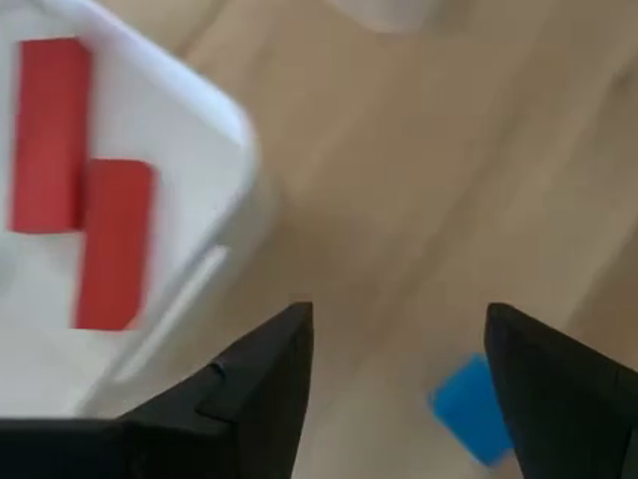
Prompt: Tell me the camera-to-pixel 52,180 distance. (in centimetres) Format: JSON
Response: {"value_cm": 23.0}

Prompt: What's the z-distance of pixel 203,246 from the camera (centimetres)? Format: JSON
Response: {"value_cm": 15.0}

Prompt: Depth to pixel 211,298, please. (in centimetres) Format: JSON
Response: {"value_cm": 21.7}

